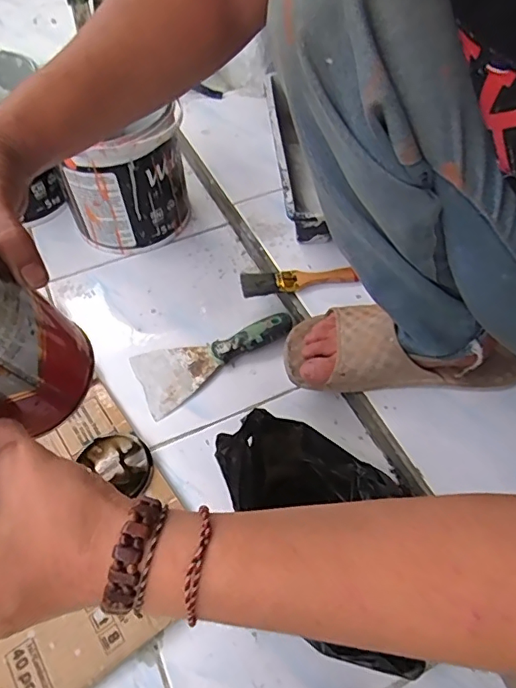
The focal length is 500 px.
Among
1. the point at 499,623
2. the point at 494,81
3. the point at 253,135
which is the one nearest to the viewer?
the point at 499,623

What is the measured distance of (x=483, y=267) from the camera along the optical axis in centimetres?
37.6

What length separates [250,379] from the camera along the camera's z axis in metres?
0.620

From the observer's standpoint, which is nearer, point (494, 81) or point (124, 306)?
point (494, 81)

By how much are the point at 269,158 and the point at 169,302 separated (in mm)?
314

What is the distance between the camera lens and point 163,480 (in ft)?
1.771

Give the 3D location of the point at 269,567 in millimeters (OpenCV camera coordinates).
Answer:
(5, 93, 210)

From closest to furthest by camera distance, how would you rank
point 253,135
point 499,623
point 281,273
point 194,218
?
point 499,623, point 281,273, point 194,218, point 253,135

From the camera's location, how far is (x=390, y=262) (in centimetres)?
42.8

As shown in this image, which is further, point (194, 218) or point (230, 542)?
point (194, 218)

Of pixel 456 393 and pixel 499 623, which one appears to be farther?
pixel 456 393

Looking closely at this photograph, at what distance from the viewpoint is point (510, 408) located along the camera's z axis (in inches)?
22.39

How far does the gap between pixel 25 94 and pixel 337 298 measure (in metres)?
0.423

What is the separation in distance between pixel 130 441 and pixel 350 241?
1.053ft

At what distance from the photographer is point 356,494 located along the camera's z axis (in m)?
0.456

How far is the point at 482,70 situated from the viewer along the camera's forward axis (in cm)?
25.3

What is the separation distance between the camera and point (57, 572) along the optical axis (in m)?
0.208

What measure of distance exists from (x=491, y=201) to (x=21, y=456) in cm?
31.6

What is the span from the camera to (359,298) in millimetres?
654

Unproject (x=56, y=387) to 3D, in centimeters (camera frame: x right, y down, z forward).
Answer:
(-14.0, 3.0, 34.9)

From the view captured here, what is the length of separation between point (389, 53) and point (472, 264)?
0.552 feet

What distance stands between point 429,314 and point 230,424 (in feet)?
0.839

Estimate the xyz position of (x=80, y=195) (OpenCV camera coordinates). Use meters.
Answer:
(-0.233, -0.195, 0.661)
